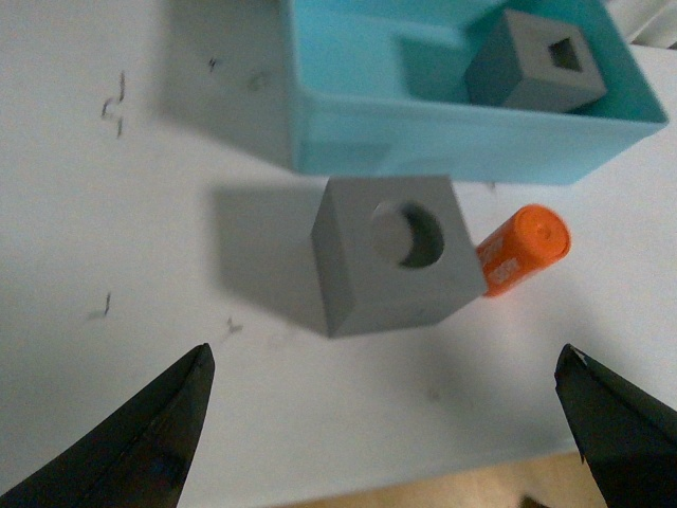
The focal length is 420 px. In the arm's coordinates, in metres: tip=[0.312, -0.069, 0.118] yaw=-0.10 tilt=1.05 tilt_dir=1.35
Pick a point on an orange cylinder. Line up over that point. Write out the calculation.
Orange cylinder: at (532, 240)
Going straight down, the gripper lands at: (278, 442)
Offset right in the image: about 0.159 m
Offset up in the image: about 0.129 m
Image right, in the arm's axes = (cos(yaw), sin(yaw)) = (cos(-0.10), sin(-0.10)) = (0.995, -0.100)
Image up, in the arm's axes = (-sin(yaw), cos(yaw)) = (0.100, 0.995)
Move = offset right * image right + offset up * image up = 0.159 * (0.995, -0.100) + 0.129 * (0.100, 0.995) = (0.171, 0.112) m
New position = tip + move = (0.312, -0.069) + (0.171, 0.112) = (0.483, 0.043) m
Distance to move = sqrt(0.171^2 + 0.112^2) = 0.204 m
Lined up before moving (within 0.02 m)? 0.204 >= 0.02, so no
